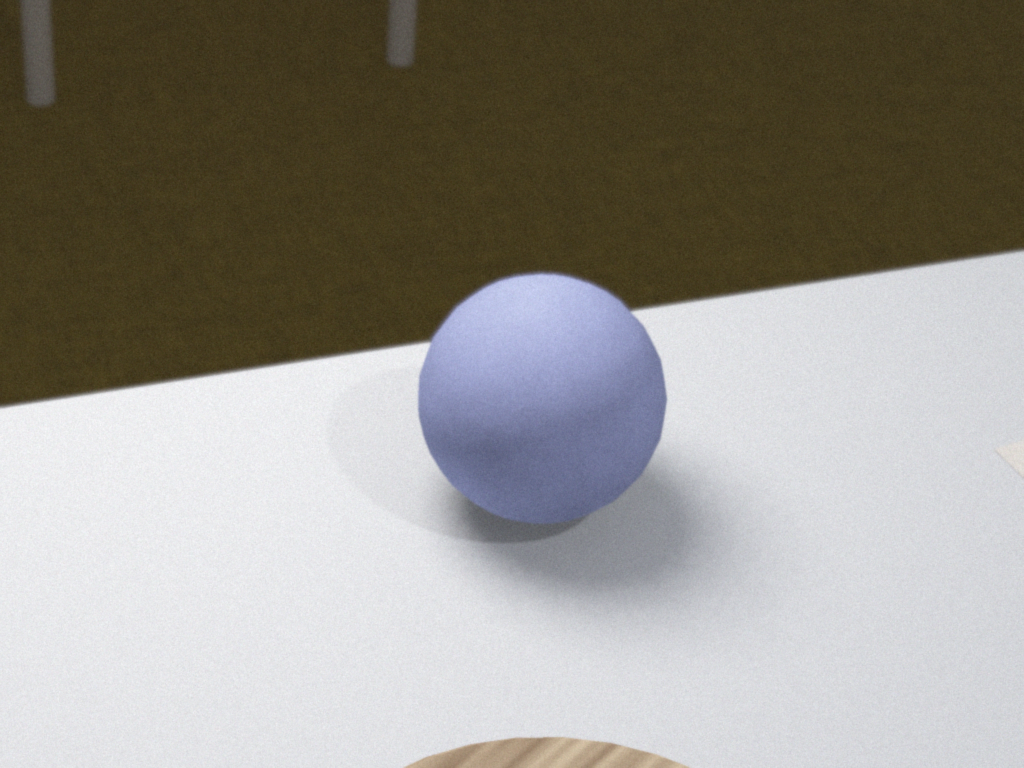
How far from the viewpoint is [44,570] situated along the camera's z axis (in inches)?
19.76

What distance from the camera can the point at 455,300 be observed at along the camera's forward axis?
2077mm

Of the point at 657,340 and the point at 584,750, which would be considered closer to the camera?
the point at 584,750

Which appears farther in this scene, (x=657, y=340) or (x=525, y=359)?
(x=657, y=340)

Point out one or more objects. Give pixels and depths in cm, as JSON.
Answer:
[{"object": "ball", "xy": [542, 398], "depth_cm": 49.0}]

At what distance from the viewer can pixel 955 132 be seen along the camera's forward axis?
238.3 cm

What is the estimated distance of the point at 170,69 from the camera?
2.361 m

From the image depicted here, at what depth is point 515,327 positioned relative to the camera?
49.5 centimetres

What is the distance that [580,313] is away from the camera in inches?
19.62

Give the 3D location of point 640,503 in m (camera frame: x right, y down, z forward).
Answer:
(0.030, 0.028, 0.536)

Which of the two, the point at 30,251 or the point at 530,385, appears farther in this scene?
the point at 30,251

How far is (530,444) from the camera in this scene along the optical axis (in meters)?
0.492

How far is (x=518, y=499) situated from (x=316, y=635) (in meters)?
0.053

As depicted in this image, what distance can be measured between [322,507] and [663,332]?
11.3 cm

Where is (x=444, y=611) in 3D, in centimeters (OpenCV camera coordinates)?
(-1.5, 5.0, 50.2)

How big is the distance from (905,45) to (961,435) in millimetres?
2023

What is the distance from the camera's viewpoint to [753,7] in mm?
2566

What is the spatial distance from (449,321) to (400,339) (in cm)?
151.7
